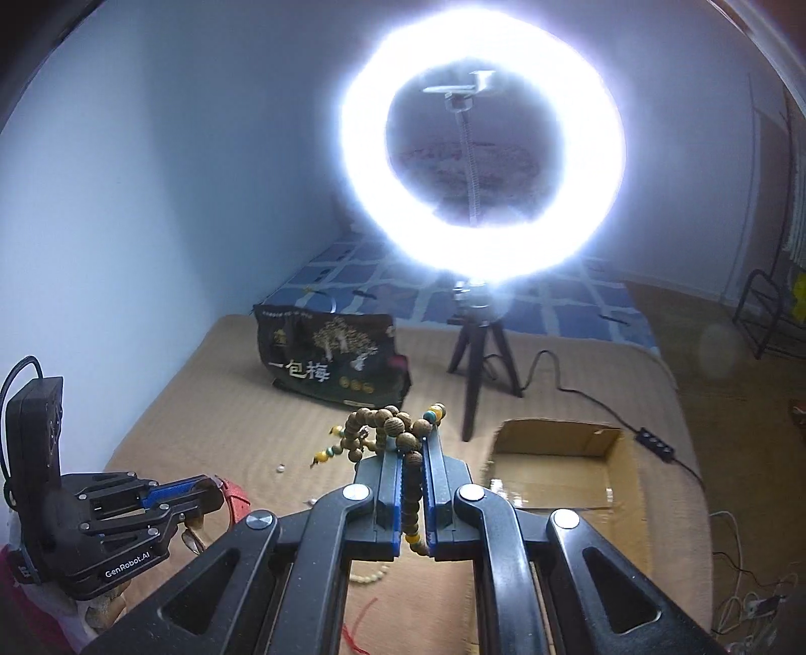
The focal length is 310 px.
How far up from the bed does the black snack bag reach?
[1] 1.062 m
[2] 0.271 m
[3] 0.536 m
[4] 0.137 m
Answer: [4]
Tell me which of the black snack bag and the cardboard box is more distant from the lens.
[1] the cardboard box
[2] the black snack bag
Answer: [2]
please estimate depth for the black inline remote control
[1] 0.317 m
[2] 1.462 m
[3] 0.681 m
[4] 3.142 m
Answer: [1]
